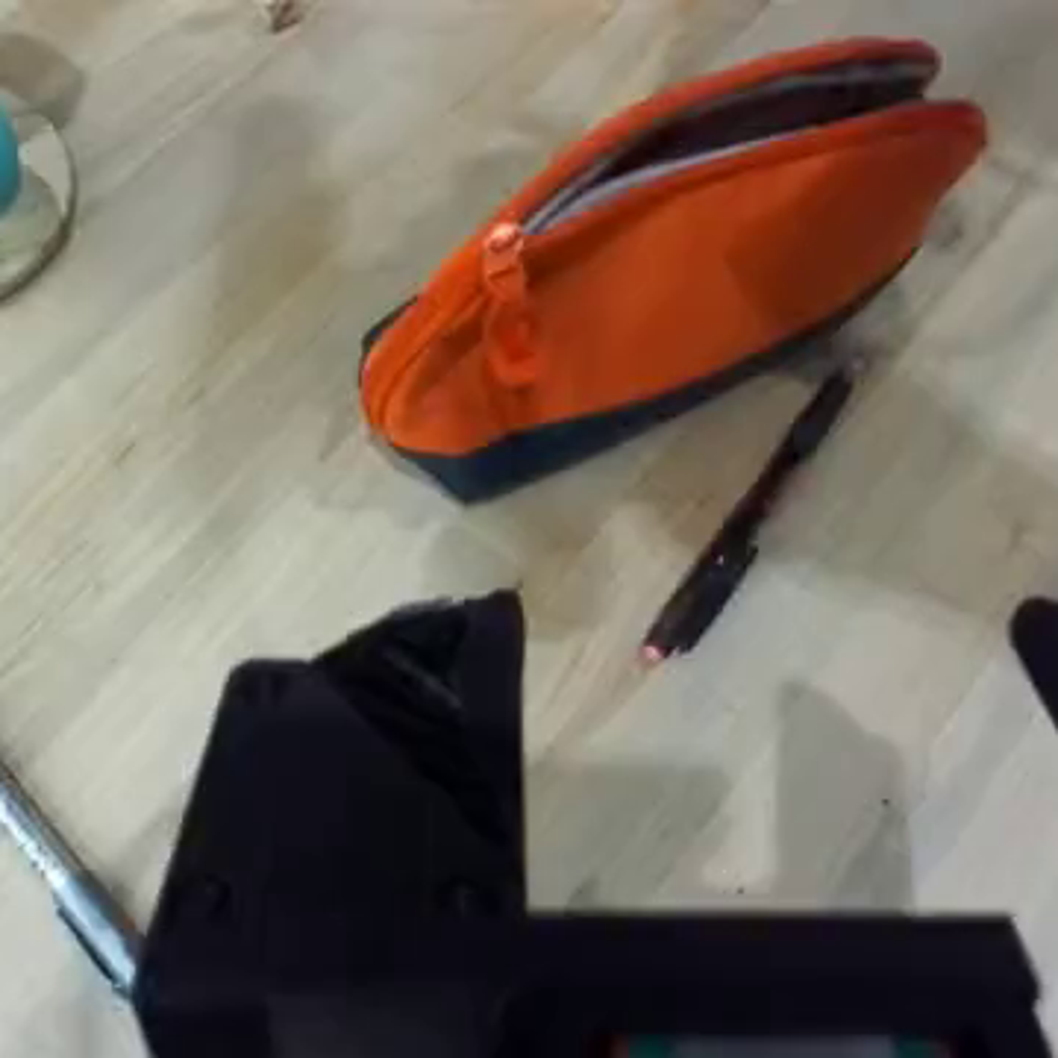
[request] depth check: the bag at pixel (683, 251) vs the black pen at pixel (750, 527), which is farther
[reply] black pen
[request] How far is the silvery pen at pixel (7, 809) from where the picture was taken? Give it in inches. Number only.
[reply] 13.3
